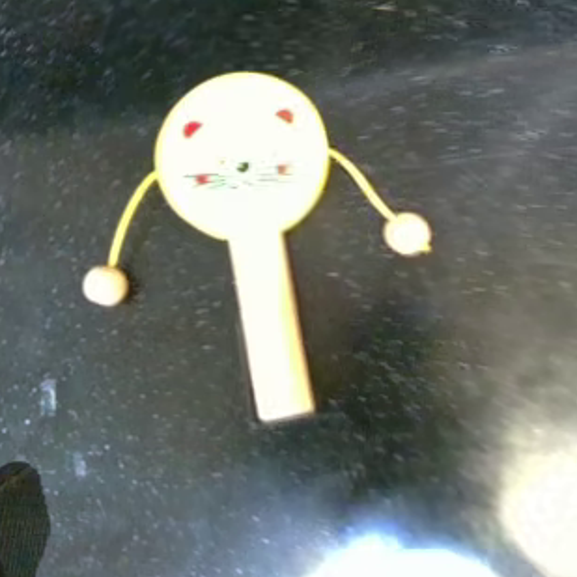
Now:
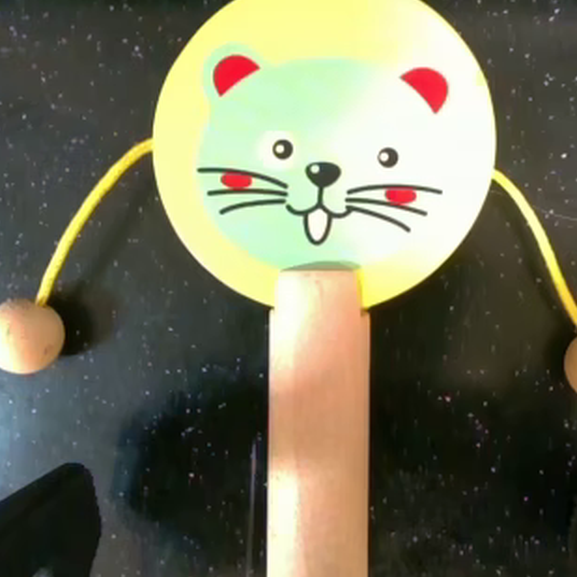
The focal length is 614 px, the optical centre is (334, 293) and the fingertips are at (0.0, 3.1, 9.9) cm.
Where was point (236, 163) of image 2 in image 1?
[201, 170]
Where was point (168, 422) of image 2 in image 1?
[188, 321]
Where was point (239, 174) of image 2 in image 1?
[204, 175]
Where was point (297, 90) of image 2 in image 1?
[224, 131]
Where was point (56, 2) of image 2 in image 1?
[95, 120]
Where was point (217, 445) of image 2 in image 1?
[218, 327]
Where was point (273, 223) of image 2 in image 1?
[224, 195]
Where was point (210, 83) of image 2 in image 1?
[181, 135]
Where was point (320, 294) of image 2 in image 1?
[252, 227]
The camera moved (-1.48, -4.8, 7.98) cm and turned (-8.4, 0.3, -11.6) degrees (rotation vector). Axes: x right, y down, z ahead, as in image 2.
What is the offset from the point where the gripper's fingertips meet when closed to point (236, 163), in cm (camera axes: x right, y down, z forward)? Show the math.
Same point in image 1: (201, 170)
Lens distortion: small
With the camera's turn undone = (201, 170) rotated by (8.4, -0.3, 11.6) degrees = (230, 47)
Parallax in y = 47 - 163 = -116 px
Pixels from centre = 47 - 293 = -246 px
Depth = (focal length · move down - pixels from centre · move ahead) / parallax = (614 · (-4.8) - (-246) · 7.98) / (-116) = (-2947.2 - (-1963.08)) / (-116) = -984.12 / (-116) = 8.5 cm
Right of the camera = (x - centre x) · depth / focal length = (236 - 334) · 8.5 / 614 = -1.4 cm
Down from the camera = (y - centre y) · depth / focal length = (163 - 293) · 8.5 / 614 = -1.8 cm
From the fingertips = (right, down, depth) - fingertips = (-1.4, -1.8, 8.5) - (0.0, 3.1, 9.9) = (-1.4, -4.9, -1.4) cm
Between the fingers? no
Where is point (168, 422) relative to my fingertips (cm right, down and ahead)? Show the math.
Same point in image 1: (188, 321)
Lens distortion: small
With the camera's turn undone = (188, 321) rotated by (8.4, -0.3, 11.6) degrees = (190, 201)
Parallax in y = 201 - 422 = -221 px
Pixels from centre = 201 - 293 = -92 px
Depth = (focal length · move down - pixels from centre · move ahead) / parallax = (614 · (-4.8) - (-92) · 7.98) / (-221) = (-2947.2 - (-734.16)) / (-221) = -2213.04 / (-221) = 10.0 cm
Right of the camera = (x - centre x) · depth / focal length = (168 - 334) · 10.0 / 614 = -2.7 cm
Down from the camera = (y - centre y) · depth / focal length = (422 - 293) · 10.0 / 614 = 2.1 cm
From the fingertips = (right, down, depth) - fingertips = (-2.7, 2.1, 10.0) - (0.0, 3.1, 9.9) = (-2.7, -1.0, 0.1) cm
Between the fingers? maybe
